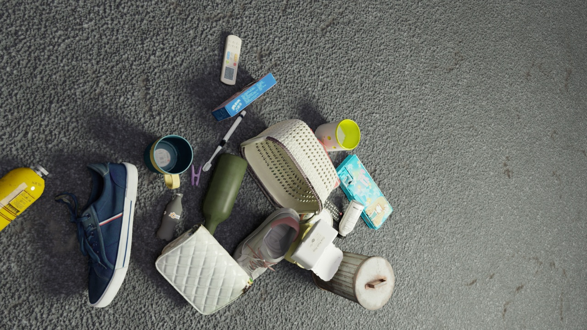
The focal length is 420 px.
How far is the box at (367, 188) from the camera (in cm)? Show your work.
Edges: (342, 162), (383, 222)
Real size ≈ 21.6 cm
Size in the image = √((383 − 342)² + (222 − 162)²) = 73 px
Distance from the camera = focal length × real size / size in the image = 420 × 21.6 / 73 = 124.3 cm
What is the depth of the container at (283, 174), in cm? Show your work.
Edges: (268, 127), (319, 213)
Real size ≈ 24.7 cm
Size in the image = √((319 − 268)² + (213 − 127)²) = 100 px
Distance from the camera = focal length × real size / size in the image = 420 × 24.7 / 100 = 103.7 cm
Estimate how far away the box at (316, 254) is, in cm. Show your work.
Edges: (334, 228), (305, 269)
Real size ≈ 11.7 cm
Size in the image = √((334 − 305)² + (269 − 228)²) = 50 px
Distance from the camera = focal length × real size / size in the image = 420 × 11.7 / 50 = 98.3 cm
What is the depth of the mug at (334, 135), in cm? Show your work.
Edges: (314, 135), (360, 135)
Real size ≈ 12.6 cm
Size in the image = 360 − 314 = 46 px
Distance from the camera = focal length × real size / size in the image = 420 × 12.6 / 46 = 115.0 cm
